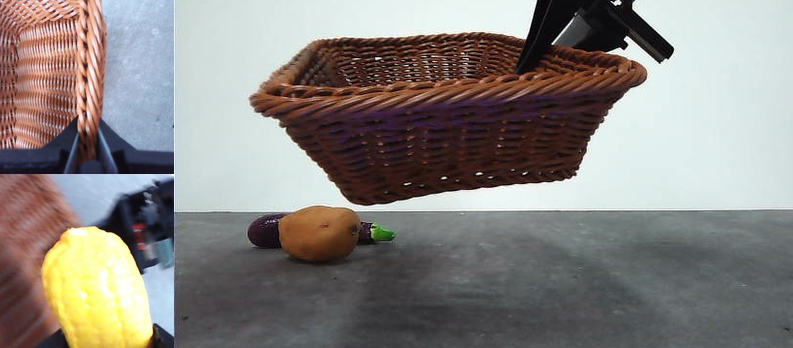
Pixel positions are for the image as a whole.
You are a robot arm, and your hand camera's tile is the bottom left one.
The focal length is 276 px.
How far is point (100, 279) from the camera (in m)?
0.087
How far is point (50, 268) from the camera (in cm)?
9.1
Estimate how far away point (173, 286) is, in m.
0.595
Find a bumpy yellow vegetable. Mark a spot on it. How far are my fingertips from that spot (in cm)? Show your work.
Where the fingertips would meet: pixel (111, 333), depth: about 13.3 cm
Bumpy yellow vegetable: pixel (98, 314), depth: about 8.8 cm
Forward = object depth - fingertip depth = 8.8 - 13.3 = -4.5 cm
Right of the fingertips: about -0.4 cm
Down from the fingertips: about -1.5 cm
Total distance = sqrt(forward^2 + right^2 + down^2) = sqrt((-4.5)^2 + (-0.4)^2 + (-1.5)^2) = 4.8 cm
